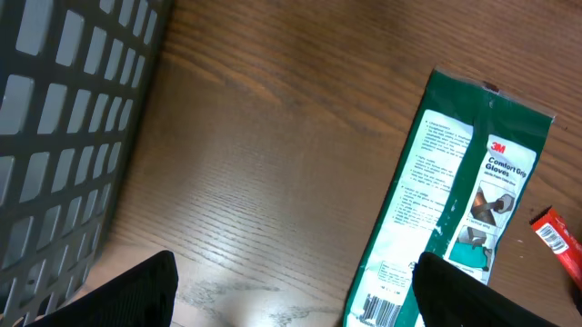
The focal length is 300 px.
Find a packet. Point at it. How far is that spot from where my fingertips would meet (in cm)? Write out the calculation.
Where the fingertips would meet: at (290, 268), depth ≈ 9.5 cm
Packet: at (469, 157), depth ≈ 29.0 cm
Forward = object depth - fingertip depth = 29.0 - 9.5 = 19.5 cm
Right of the fingertips ≈ 17.5 cm
Down from the fingertips ≈ -4.0 cm
Distance = sqrt(forward^2 + right^2 + down^2) = sqrt(19.5^2 + 17.5^2 + (-4.0)^2) = 26.5 cm
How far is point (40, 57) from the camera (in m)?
0.13
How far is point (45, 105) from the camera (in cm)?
14.2
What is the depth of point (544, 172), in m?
0.31
